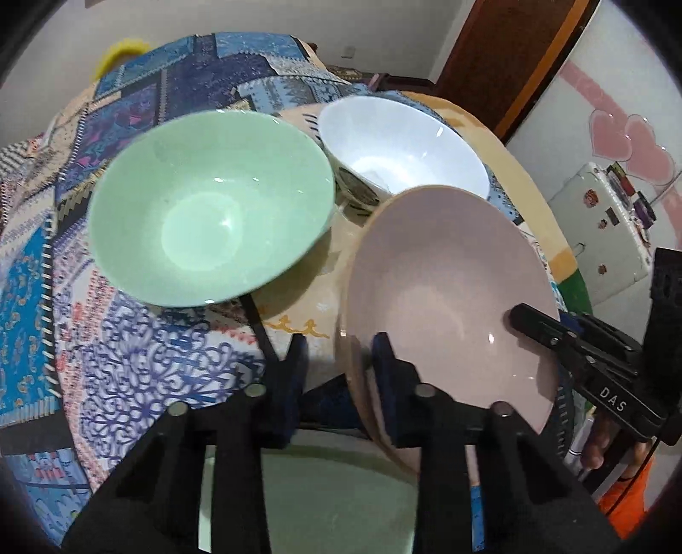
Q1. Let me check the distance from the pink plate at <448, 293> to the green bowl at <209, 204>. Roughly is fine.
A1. ~0.17 m

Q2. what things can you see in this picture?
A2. there are green, white and pink dishes on a patchwork-patterned cloth, black grippers, a brown door and pink hearts on the wall.

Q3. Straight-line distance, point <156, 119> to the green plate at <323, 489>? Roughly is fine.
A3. ~0.51 m

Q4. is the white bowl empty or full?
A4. empty

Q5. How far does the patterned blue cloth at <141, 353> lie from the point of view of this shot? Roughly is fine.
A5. ~0.11 m

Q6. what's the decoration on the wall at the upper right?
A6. a pair of pink hearts

